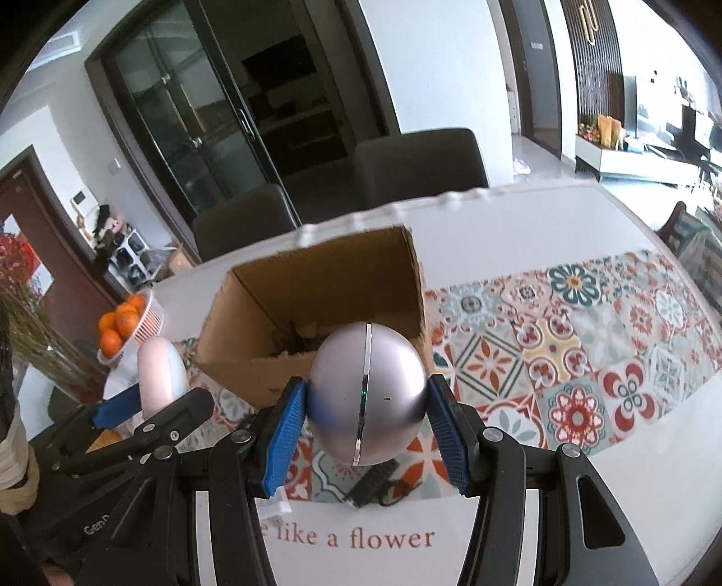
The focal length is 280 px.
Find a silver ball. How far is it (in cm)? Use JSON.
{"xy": [357, 428], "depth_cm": 10.4}
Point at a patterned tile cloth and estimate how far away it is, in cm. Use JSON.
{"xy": [582, 353], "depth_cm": 27.8}
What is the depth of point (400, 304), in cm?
37.6
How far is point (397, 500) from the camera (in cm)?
24.5
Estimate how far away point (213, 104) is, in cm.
104.6
